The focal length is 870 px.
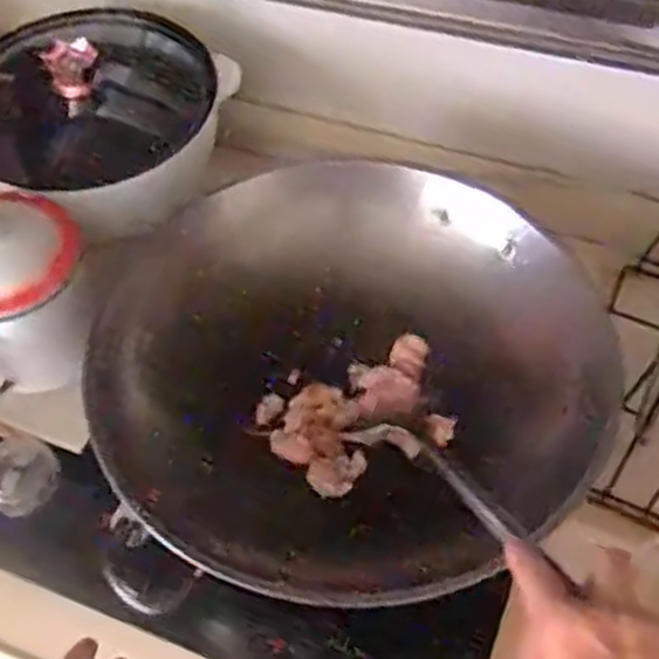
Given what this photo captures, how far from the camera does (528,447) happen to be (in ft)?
2.25

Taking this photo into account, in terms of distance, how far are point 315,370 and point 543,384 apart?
7.10 inches

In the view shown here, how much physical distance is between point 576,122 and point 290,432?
0.39 m

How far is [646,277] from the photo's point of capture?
80.5cm

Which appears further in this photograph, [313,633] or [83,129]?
[83,129]

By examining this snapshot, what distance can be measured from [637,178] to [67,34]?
0.52 m

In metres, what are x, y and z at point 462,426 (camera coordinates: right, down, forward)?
(0.107, 0.078, 0.699)

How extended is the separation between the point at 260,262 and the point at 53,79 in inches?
9.68

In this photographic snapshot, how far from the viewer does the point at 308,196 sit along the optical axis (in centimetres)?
69.4

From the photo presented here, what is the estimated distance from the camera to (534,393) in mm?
691

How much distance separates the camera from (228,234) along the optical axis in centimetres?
68.9

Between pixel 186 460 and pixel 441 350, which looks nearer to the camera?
pixel 186 460

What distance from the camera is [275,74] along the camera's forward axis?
917 millimetres

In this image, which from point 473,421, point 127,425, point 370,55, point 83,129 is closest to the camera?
point 127,425

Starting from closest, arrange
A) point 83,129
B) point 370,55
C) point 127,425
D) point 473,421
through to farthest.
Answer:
point 127,425, point 473,421, point 83,129, point 370,55

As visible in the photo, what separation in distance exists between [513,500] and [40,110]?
520 millimetres

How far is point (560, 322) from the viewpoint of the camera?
0.69 metres

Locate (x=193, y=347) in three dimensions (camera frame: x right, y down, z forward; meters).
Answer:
(-0.107, 0.014, 0.687)

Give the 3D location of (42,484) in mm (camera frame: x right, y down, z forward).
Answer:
(-239, 129, 714)

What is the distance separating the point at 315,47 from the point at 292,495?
47.5 centimetres

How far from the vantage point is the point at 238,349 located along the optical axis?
69.6cm

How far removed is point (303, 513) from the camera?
2.089ft

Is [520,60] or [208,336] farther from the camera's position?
[520,60]
